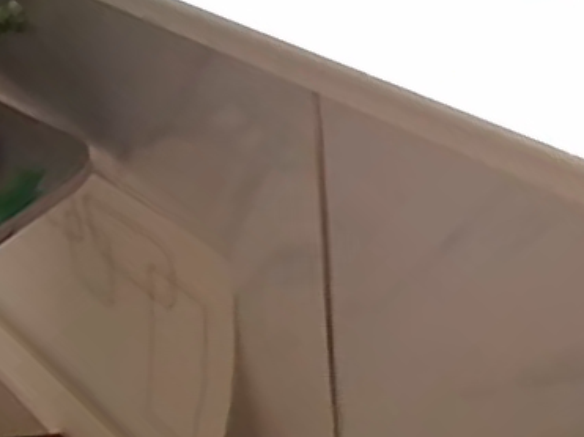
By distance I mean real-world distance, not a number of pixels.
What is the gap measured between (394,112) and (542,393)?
243mm

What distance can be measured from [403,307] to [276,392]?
31.2 cm

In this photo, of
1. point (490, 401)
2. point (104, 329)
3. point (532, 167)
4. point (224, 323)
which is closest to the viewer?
point (532, 167)

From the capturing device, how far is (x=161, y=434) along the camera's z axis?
108.1cm

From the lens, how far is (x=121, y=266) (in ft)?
3.360

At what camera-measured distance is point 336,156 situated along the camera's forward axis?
25.33 inches

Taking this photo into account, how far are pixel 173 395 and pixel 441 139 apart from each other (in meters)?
0.620

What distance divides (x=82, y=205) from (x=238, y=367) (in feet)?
0.860

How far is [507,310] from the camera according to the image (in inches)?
24.00

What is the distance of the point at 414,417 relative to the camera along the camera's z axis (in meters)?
0.764

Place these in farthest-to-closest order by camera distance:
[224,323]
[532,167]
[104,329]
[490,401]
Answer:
[104,329], [224,323], [490,401], [532,167]

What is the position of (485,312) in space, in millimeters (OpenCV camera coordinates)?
(133, 65, 626)

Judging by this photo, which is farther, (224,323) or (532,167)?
(224,323)

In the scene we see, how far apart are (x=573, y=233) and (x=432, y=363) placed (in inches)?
8.23

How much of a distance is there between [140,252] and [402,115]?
1.685 feet

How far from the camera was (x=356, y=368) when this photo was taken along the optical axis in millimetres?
781

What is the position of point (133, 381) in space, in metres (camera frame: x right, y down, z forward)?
(-0.196, 0.202, 1.109)

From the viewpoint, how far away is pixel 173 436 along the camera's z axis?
1.065 m

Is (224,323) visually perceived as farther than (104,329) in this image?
No

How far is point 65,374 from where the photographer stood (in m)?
1.213

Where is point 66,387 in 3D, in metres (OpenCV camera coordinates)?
(-0.304, 0.229, 1.213)

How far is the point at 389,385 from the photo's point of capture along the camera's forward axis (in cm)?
76.6
